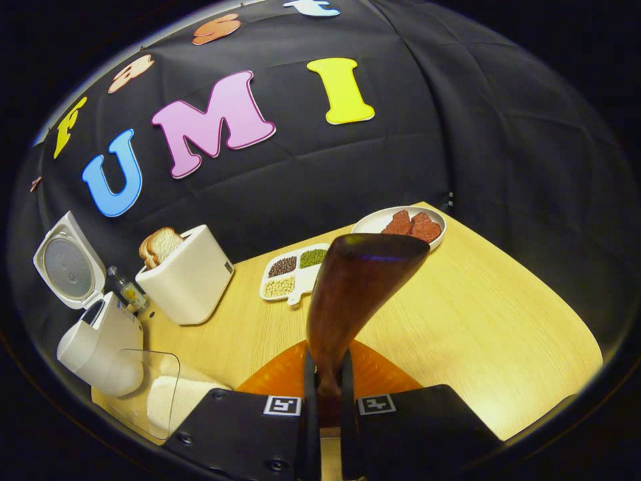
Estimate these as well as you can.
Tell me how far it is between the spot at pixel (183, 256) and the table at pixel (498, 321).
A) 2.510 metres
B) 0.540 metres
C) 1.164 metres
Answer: B)
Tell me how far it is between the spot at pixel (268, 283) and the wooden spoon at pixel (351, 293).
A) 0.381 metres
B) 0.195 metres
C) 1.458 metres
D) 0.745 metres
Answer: A)
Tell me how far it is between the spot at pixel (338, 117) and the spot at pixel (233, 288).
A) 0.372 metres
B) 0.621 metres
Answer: B)
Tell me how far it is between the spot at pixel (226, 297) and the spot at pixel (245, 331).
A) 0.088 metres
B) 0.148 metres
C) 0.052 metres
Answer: B)
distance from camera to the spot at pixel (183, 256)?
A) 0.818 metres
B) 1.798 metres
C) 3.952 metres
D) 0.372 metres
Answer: D)
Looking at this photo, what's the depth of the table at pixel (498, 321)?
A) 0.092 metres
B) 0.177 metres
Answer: B)
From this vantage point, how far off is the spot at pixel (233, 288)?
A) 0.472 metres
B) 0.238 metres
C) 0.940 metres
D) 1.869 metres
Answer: A)
